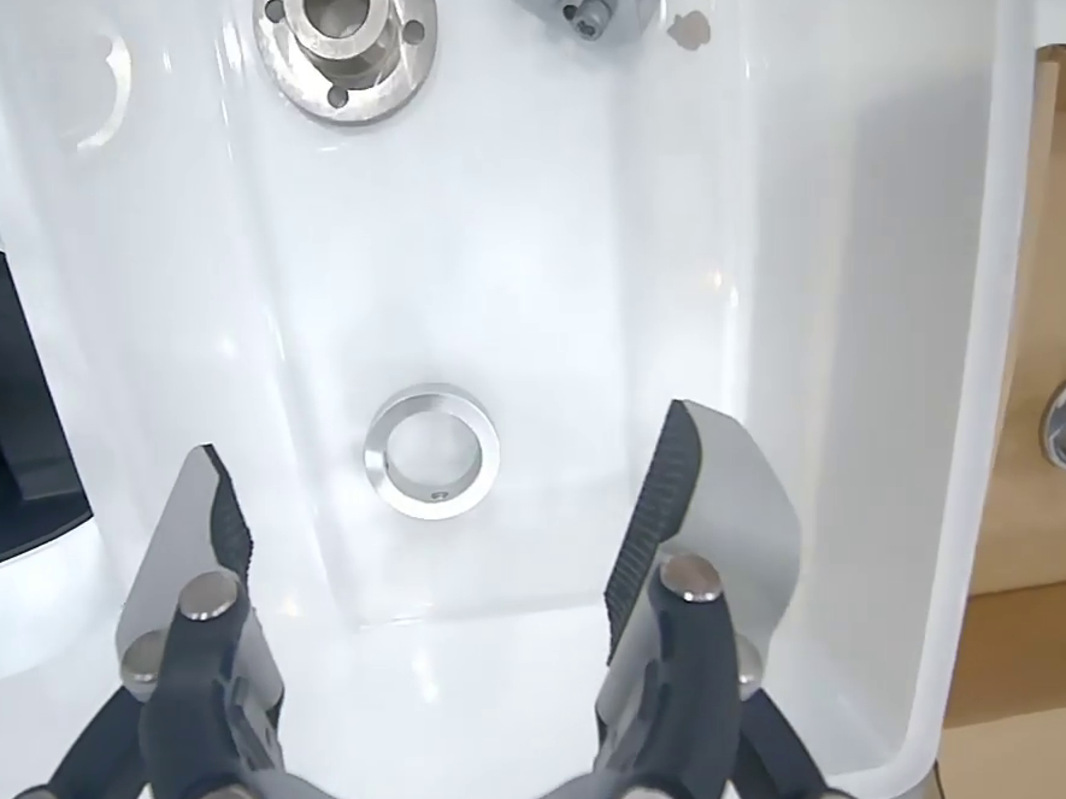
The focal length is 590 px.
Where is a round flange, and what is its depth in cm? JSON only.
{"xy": [345, 18], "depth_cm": 17.0}
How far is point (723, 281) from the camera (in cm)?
20.7
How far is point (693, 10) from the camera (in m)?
0.181
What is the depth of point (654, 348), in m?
0.214
